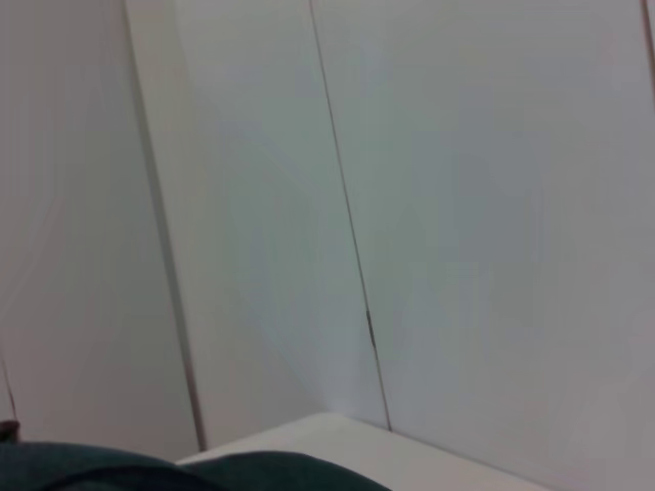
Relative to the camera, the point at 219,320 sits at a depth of 114.0 centimeters.
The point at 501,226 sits 51.6 centimeters from the camera.
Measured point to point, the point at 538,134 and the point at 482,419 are 27.8 centimeters apart.
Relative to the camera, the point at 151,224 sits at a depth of 143.0 centimeters.
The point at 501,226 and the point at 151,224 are 107.2 centimeters apart.
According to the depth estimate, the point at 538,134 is 46.8 centimeters from the camera.
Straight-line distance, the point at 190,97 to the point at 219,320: 39.9 centimeters.
